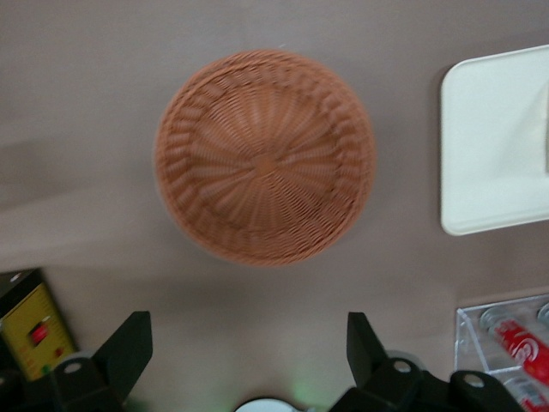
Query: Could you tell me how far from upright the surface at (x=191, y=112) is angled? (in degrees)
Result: 32
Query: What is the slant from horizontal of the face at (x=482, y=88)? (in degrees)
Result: 1
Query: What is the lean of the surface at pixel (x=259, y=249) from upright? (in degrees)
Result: 28
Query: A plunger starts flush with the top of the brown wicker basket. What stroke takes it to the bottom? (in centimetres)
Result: 4.8
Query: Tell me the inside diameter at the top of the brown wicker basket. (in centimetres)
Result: 27.3
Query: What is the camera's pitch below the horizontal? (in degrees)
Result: 70
